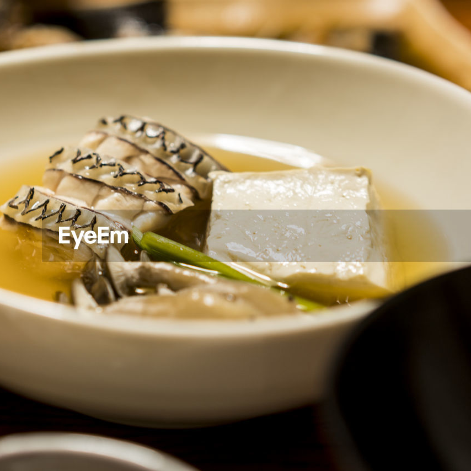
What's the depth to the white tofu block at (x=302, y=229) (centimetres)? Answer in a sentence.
The depth is 20.2cm.

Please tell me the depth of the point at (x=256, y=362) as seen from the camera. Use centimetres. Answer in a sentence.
The point at (x=256, y=362) sits about 14.1cm away.

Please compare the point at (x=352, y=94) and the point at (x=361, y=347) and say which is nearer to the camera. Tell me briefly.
the point at (x=361, y=347)

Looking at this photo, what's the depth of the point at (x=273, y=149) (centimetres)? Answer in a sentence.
I'd estimate 26.0cm.

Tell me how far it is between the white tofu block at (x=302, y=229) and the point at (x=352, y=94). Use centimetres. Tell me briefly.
~7.1cm

